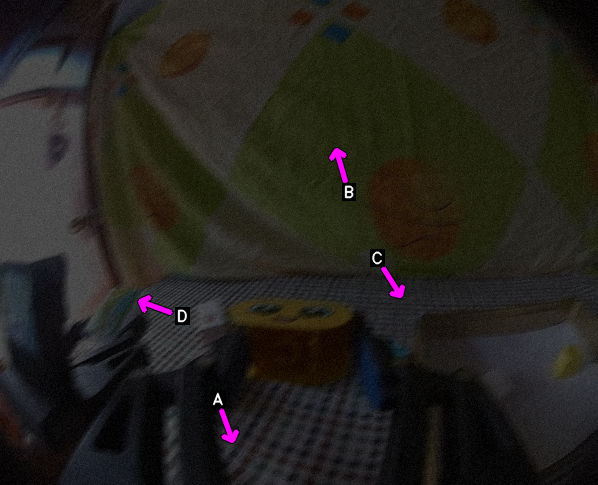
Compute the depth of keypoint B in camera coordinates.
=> approx. 30.9 cm
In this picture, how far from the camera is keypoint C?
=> approx. 34.0 cm
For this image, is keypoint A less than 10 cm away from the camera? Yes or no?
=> no
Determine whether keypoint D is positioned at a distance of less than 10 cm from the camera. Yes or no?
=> no
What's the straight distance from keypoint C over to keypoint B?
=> approx. 24.6 cm
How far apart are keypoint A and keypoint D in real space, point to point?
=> approx. 16.3 cm
